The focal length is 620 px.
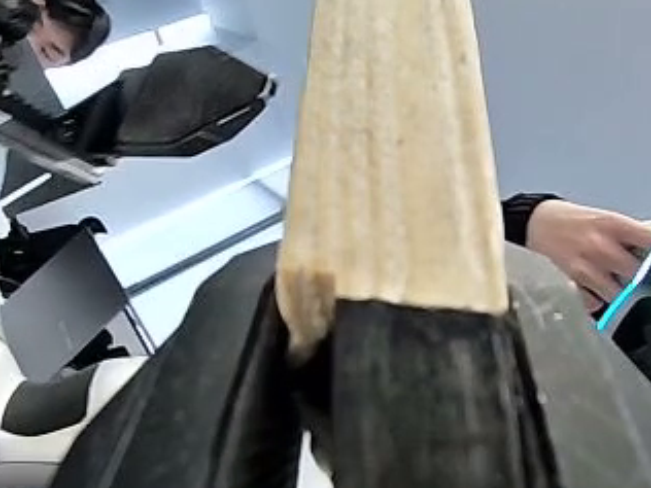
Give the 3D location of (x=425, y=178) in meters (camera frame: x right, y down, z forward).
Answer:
(0.011, -0.008, 0.070)

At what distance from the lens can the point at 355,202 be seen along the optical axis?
6.7 centimetres

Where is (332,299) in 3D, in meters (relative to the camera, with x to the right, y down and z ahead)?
(0.001, 0.006, 0.064)

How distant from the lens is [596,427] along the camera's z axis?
55 mm

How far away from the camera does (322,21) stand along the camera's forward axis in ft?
0.287

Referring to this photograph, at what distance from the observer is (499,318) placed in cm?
6.1

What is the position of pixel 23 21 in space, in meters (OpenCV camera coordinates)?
(-0.095, -0.071, 0.212)

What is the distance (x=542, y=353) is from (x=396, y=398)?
16mm

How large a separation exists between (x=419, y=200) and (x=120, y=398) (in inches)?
1.43

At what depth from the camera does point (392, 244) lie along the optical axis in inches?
2.53

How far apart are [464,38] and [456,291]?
0.133 ft

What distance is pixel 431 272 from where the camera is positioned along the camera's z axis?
6.3cm

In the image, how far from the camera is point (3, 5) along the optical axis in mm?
206

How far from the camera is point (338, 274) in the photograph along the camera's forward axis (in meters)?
0.062

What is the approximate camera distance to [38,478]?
0.340 m
